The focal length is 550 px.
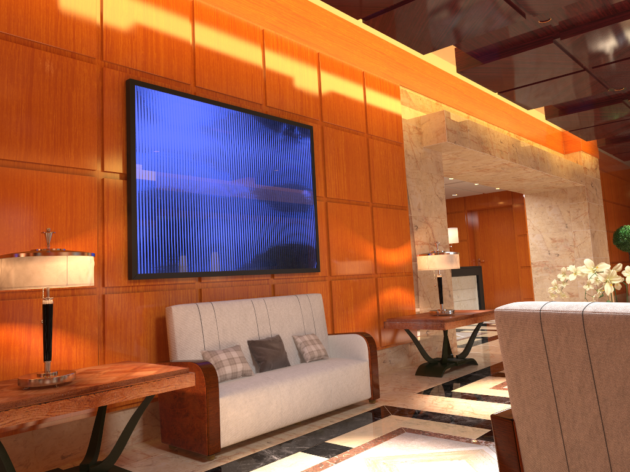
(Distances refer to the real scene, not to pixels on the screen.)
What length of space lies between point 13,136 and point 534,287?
1137cm

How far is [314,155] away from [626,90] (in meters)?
4.76

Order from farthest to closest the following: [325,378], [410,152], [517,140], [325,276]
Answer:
[517,140]
[410,152]
[325,276]
[325,378]

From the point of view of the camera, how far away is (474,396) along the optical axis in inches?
184

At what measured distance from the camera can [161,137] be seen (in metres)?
4.10

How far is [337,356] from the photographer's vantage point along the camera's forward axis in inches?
189

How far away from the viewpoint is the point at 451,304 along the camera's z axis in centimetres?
738

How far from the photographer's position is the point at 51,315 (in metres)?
2.82

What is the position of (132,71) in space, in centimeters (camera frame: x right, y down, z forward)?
(-136, -106, 406)

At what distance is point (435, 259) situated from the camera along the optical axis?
576 centimetres

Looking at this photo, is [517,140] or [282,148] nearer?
[282,148]

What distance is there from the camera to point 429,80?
760cm

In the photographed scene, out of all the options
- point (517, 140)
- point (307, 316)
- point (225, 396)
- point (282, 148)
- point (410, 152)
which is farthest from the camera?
point (517, 140)

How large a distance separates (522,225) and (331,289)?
9.77 metres

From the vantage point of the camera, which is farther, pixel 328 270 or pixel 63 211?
pixel 328 270

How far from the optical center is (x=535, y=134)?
1065 centimetres

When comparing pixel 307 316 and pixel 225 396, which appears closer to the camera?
pixel 225 396

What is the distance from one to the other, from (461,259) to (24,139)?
1295 centimetres

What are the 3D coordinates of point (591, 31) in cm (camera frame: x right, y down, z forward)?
(264, -175, 521)

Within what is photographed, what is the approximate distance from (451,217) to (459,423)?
11.7 m

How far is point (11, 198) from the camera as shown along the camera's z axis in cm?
331

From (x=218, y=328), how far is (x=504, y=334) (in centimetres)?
258

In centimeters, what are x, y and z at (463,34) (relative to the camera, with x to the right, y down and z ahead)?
(140, -169, 512)
